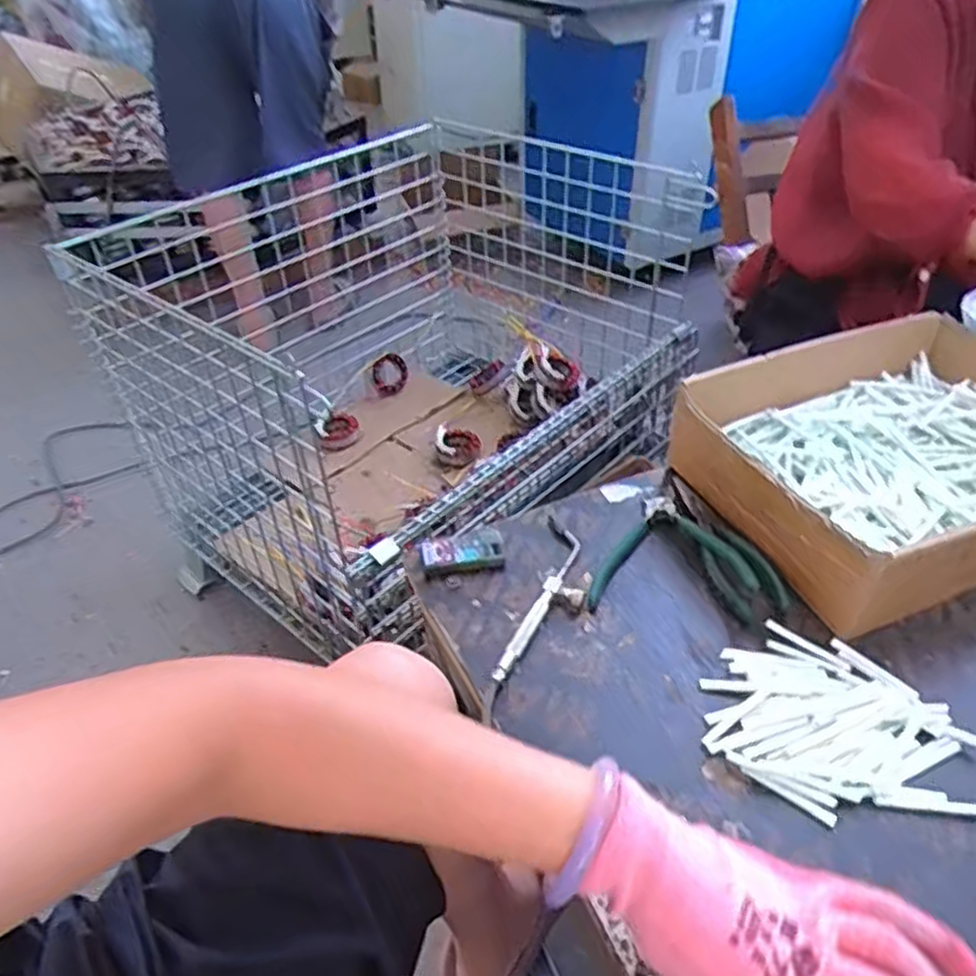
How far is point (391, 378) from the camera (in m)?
1.65
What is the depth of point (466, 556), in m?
0.63
